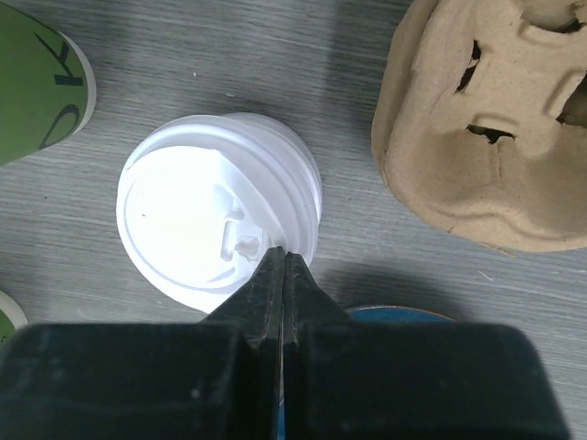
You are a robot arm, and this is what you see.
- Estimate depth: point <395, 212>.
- 22.8 centimeters
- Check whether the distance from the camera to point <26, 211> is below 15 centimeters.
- No
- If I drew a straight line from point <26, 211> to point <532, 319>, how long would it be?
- 33.1 centimeters
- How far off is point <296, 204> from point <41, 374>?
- 11.7 centimeters
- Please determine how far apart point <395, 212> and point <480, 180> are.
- 7.7 centimeters
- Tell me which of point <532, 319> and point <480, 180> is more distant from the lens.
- Point <532, 319>
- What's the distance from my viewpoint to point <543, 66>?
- 15.0 centimeters
